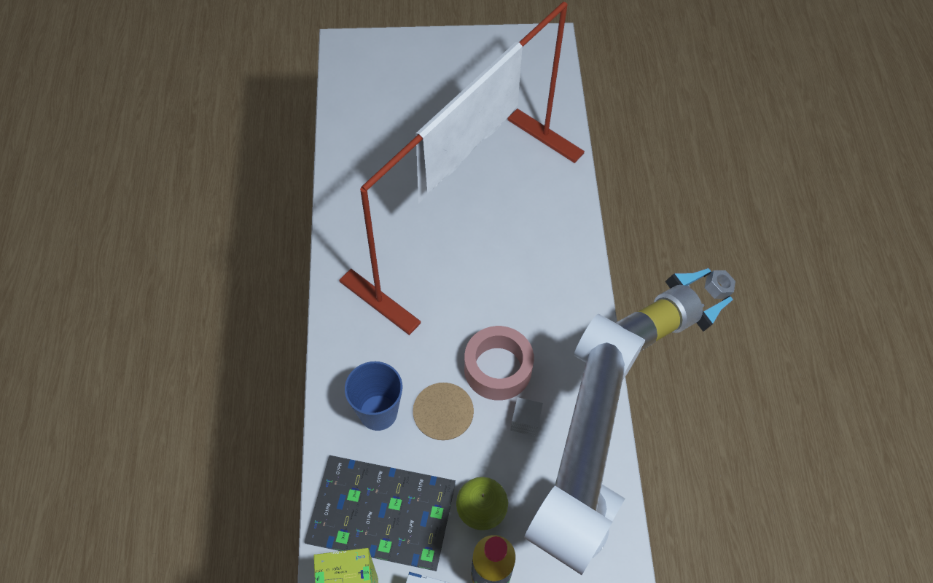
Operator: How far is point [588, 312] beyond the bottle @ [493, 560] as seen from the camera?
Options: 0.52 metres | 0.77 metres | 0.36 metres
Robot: 0.36 metres
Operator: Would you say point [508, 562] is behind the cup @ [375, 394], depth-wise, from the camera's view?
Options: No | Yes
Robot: No
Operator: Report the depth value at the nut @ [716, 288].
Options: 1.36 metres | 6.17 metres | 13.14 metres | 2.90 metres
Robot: 1.36 metres
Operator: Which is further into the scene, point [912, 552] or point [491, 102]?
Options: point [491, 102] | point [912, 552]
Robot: point [912, 552]
